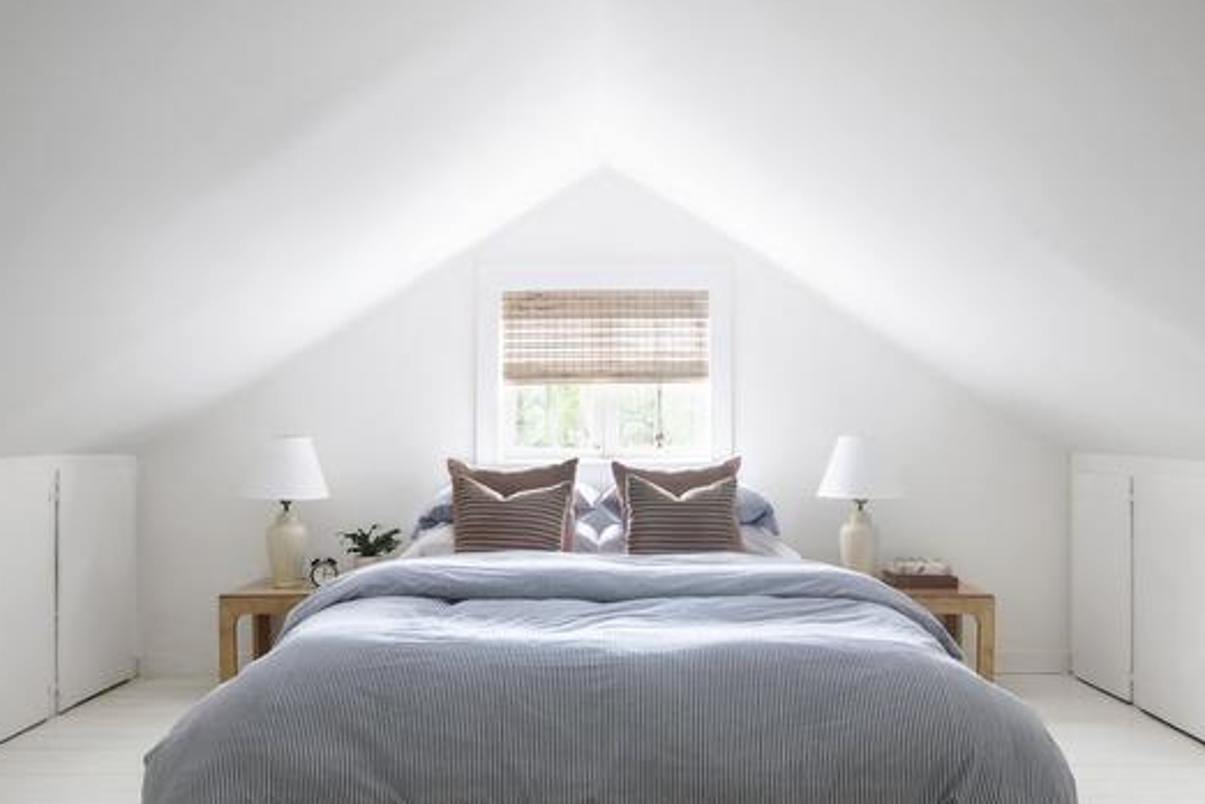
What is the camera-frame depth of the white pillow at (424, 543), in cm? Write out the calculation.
Edge pixels: (399, 554), (454, 550)
True size parallel to the image plane: about 20.6 cm
Size in the image = sqrt((454 - 399)^2 + (554 - 550)^2) = 55 px
Focal length: about 1130 px
Distance = focal length * true size / size in the image = 1130 * 20.6 / 55 = 423.2 cm
